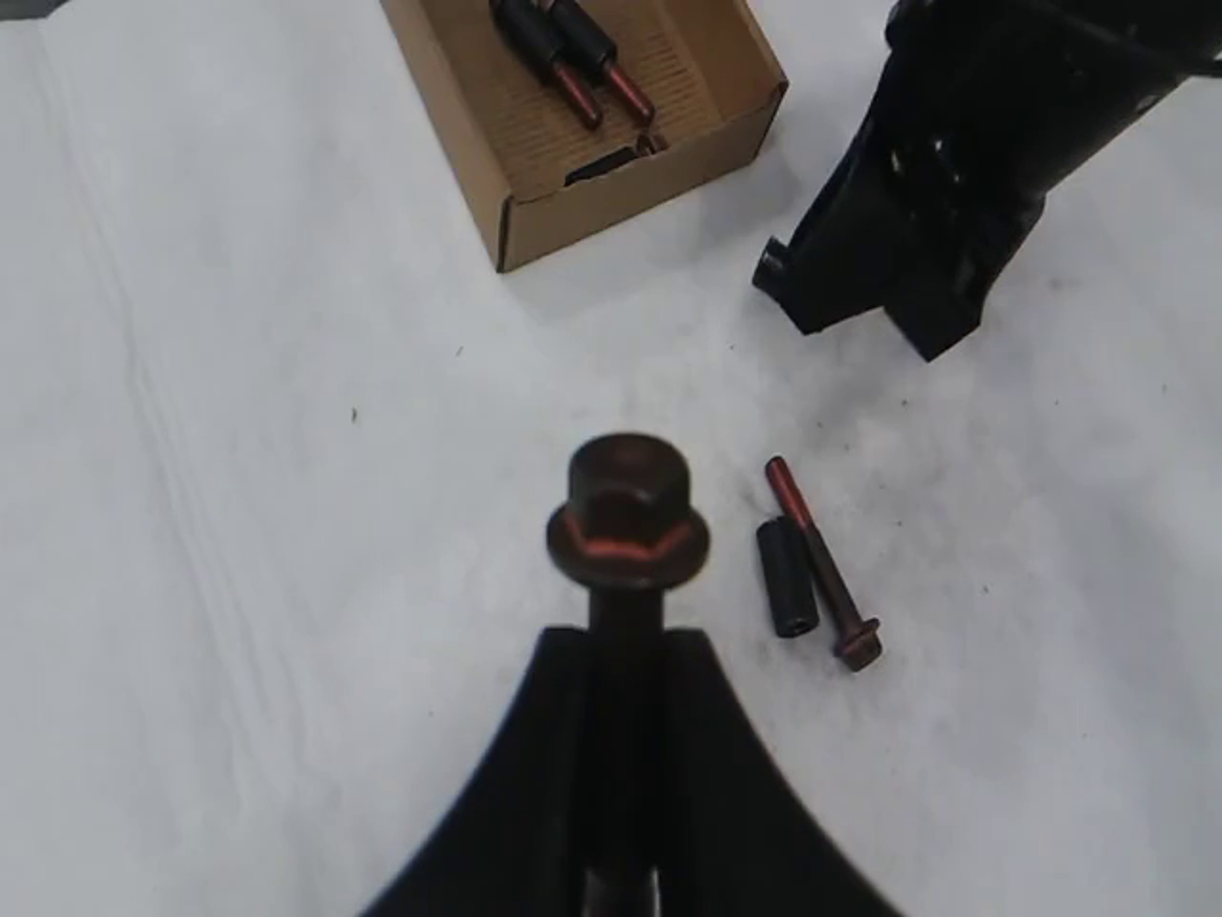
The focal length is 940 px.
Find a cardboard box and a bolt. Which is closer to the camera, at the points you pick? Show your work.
Cardboard box: at (520, 151), depth ≈ 40.2 cm
Bolt: at (860, 644), depth ≈ 33.4 cm
Depths: 33.4 < 40.2
Closer: bolt
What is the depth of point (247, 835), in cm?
29.2
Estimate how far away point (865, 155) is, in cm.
28.0
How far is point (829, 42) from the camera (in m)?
0.48
